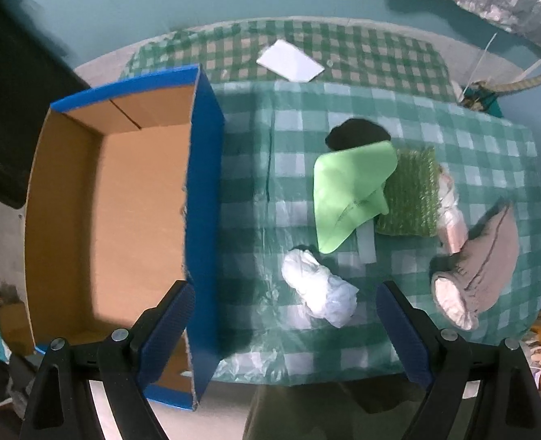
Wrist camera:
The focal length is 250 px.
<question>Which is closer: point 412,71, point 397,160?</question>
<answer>point 397,160</answer>
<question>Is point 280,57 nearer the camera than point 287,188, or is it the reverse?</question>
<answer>point 287,188</answer>
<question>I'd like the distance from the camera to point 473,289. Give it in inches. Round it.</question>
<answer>approx. 9 inches</answer>
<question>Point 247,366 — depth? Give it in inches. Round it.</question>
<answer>approx. 11 inches</answer>
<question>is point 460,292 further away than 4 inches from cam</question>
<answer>yes</answer>
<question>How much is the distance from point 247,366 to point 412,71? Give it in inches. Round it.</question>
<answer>approx. 37 inches</answer>
